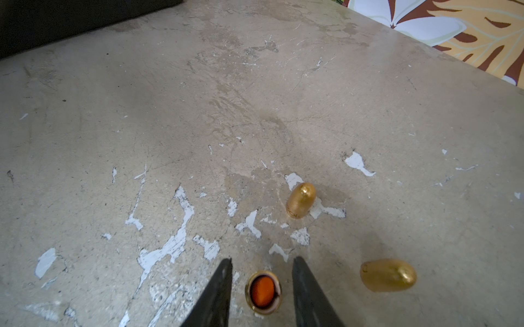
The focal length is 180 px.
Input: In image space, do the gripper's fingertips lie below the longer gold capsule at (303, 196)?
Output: Yes.
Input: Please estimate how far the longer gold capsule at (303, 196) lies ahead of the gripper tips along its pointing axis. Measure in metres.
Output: That'd be 0.050 metres.
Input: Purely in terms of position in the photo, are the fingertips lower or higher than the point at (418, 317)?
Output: In the photo, the fingertips appear higher than the point at (418, 317).
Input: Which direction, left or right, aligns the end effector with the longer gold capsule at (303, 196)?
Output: The answer is right.
